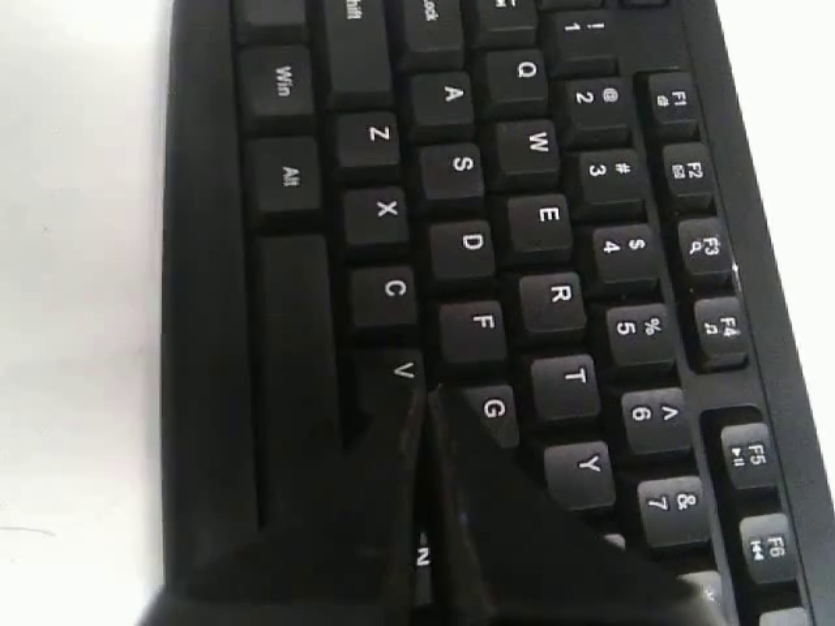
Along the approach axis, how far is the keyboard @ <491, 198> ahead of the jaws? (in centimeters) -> Approximately 4.9 cm.
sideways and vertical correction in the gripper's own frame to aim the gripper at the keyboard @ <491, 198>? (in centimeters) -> 1.7 cm right, then 4.0 cm up.
